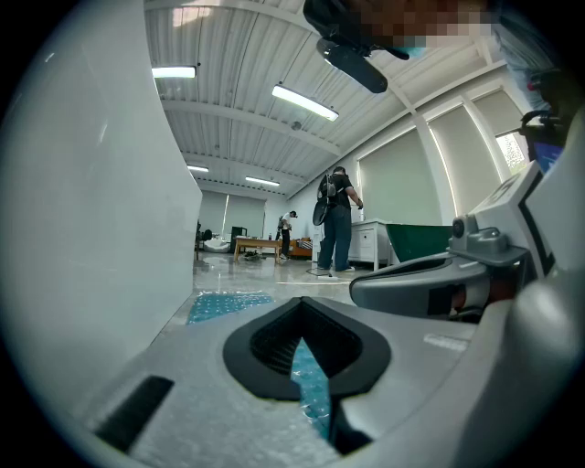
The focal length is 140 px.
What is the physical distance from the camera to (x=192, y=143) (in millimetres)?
2765

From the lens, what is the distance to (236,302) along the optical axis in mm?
624

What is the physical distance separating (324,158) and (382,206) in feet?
7.439

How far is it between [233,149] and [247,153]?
0.399 meters

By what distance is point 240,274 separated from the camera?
52.02 inches

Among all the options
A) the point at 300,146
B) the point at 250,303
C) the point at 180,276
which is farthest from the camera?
the point at 300,146

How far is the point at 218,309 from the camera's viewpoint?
510 millimetres

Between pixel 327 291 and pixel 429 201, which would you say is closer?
pixel 327 291

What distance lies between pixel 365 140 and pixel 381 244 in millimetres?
2406

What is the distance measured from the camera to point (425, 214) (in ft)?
5.873

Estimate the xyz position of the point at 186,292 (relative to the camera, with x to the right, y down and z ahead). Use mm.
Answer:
(-568, 280, 535)

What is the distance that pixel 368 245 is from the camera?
209.9 cm

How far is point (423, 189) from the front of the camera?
179.9cm

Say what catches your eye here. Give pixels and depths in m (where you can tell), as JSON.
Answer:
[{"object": "white cabinet", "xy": [370, 246], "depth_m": 2.063}, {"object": "mat", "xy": [224, 304], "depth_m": 0.570}, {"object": "low table", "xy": [257, 246]}, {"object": "room stand people", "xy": [337, 220]}]

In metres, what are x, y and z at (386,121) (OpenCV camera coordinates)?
(1.789, -2.444, 2.152)

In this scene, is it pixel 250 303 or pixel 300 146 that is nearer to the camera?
pixel 250 303

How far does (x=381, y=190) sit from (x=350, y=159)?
1276 mm

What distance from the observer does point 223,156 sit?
3.506m
